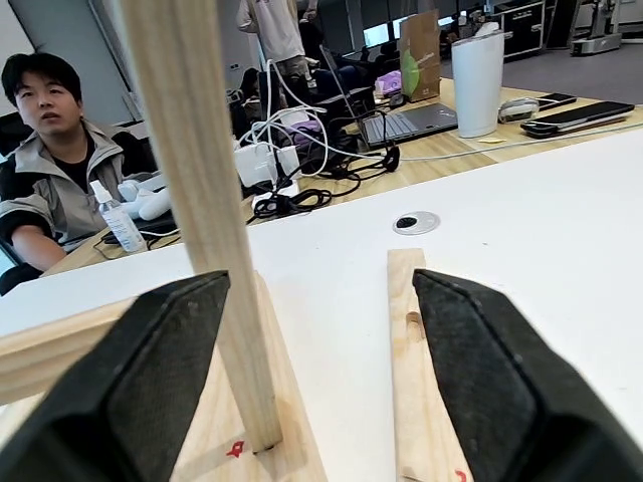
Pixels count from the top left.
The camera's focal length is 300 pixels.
Report the depth difference of pixel column 426, row 49 with respect to pixel column 219, row 221. A rough figure will do. Reply in plain English.
Pixel column 426, row 49 sits deeper in the scene than pixel column 219, row 221, by 1.00 m.

From where the camera is, is pixel column 350, row 204 the more distant one compared to pixel column 584, row 196? (Y/N)
Y

What's the depth of pixel column 175, row 435 in this frame? A rough figure will do. Reply in plain English.
The camera depth at pixel column 175, row 435 is 0.07 m.

